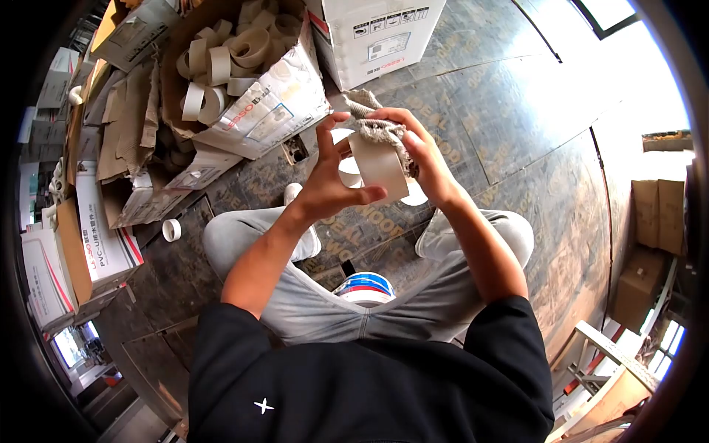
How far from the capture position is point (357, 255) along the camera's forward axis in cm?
83.6

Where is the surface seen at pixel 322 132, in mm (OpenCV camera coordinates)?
(-44, -113, 287)

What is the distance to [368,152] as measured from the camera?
0.851 feet

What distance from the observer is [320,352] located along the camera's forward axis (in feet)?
0.97

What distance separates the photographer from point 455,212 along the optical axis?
0.28 metres

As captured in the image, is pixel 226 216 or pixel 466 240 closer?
pixel 466 240

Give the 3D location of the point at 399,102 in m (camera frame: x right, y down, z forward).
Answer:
(0.165, -0.427, 0.758)

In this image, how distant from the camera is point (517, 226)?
336mm

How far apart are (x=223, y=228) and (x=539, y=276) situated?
1.23 meters

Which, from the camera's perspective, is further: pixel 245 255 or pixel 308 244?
pixel 308 244

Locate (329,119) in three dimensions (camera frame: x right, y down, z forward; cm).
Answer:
(-3.6, -13.2, 28.6)

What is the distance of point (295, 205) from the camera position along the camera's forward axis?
30.0cm

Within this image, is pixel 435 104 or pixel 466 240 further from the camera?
pixel 435 104

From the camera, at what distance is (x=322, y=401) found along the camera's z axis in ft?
0.60

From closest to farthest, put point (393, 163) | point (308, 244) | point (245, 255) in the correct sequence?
1. point (393, 163)
2. point (245, 255)
3. point (308, 244)

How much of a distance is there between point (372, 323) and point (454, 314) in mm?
180

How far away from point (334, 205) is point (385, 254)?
1.934 feet

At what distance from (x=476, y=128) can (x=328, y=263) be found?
78.6 cm

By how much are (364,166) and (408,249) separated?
24.60 inches

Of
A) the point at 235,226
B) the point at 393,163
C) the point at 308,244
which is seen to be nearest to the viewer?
the point at 393,163

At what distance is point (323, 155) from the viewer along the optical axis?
0.29m

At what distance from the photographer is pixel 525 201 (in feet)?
2.54

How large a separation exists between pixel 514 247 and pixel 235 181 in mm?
918
